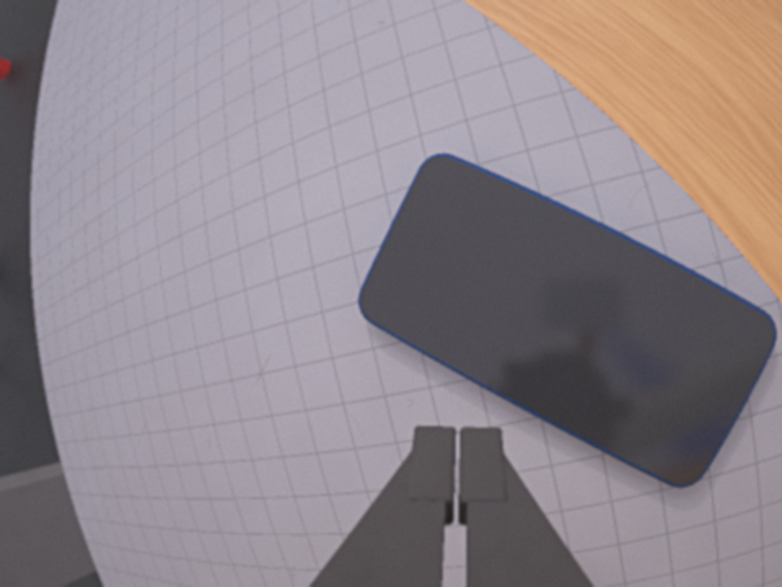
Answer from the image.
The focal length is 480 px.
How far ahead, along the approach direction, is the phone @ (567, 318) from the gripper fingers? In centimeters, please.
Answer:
6.3 cm
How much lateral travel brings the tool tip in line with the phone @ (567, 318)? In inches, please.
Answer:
right: 1.5 in
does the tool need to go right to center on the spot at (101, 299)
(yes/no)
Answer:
no
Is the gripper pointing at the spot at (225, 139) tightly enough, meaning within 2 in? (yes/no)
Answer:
no
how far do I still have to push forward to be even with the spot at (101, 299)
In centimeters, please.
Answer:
13.2 cm
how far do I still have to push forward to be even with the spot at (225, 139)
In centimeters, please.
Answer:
14.6 cm
